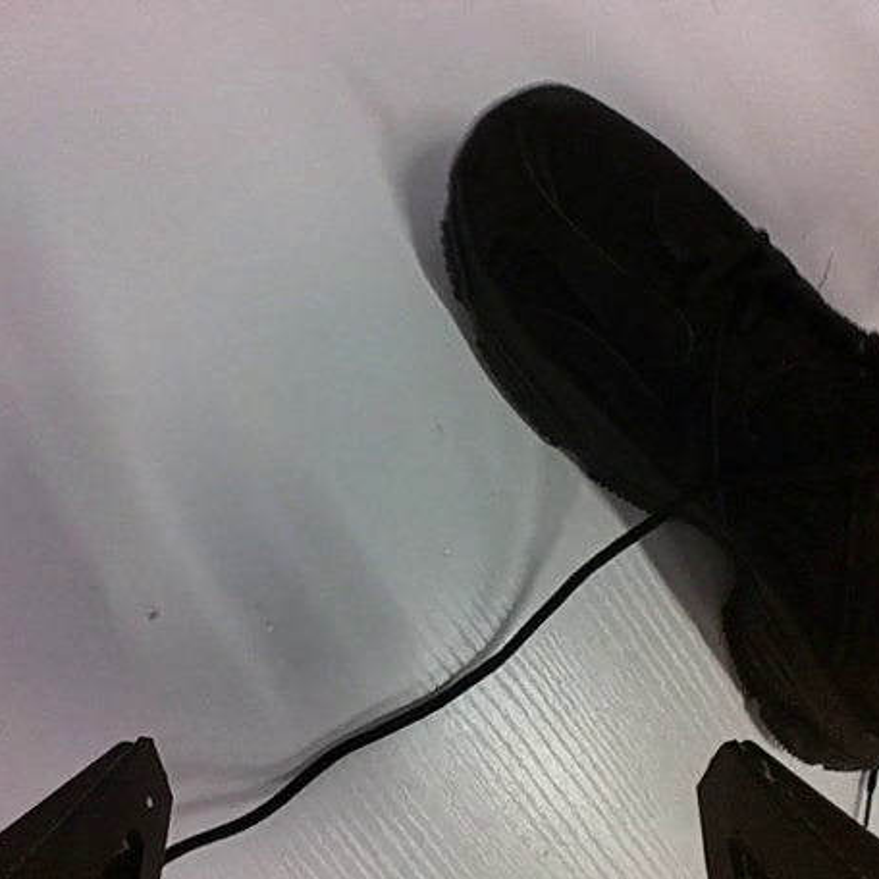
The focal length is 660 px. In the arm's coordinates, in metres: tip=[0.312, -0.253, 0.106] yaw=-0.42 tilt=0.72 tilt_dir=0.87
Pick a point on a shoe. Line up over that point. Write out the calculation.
Shoe: pixel (662, 346)
Spot straight below the gripper: (366, 696)
Error right in the picture ≈ 0.069 m
Error up in the picture ≈ 0.095 m
Picture right, in the arm's axes = (cos(yaw), sin(yaw)) = (cos(-0.42), sin(-0.42)) = (0.913, -0.408)
Picture up, in the arm's axes = (-sin(yaw), cos(yaw)) = (0.408, 0.913)
Move = error right * picture right + error up * picture up = 0.069 * (0.913, -0.408) + 0.095 * (0.408, 0.913) = (0.102, 0.059) m
New position = tip + move = (0.312, -0.253) + (0.102, 0.059) = (0.414, -0.194) m
Distance to move = sqrt(0.102^2 + 0.059^2) = 0.118 m
Already lined up (within 0.02 m)? 0.118 >= 0.02, so no
